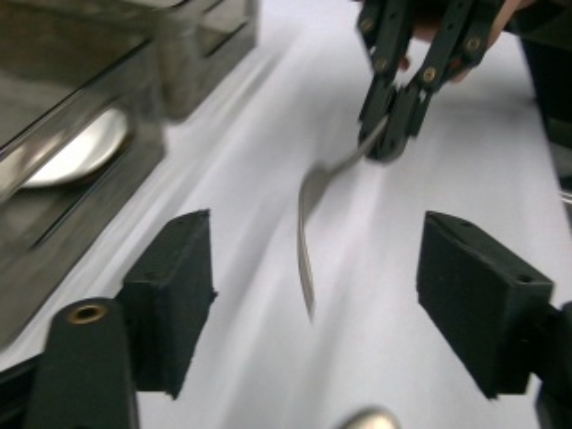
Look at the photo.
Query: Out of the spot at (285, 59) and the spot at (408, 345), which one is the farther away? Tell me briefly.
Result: The spot at (285, 59) is further.
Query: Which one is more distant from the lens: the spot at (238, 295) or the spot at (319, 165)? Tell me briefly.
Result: Probably the spot at (319, 165).
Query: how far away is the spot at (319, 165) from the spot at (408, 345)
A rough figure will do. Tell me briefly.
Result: roughly 13 cm
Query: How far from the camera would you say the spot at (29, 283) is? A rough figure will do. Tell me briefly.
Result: 16 cm, roughly.
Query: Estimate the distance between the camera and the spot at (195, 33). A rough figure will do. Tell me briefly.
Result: 25 cm.
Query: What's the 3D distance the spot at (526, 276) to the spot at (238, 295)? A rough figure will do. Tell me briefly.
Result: My estimate is 14 cm.
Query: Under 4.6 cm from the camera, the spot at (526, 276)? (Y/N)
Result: N
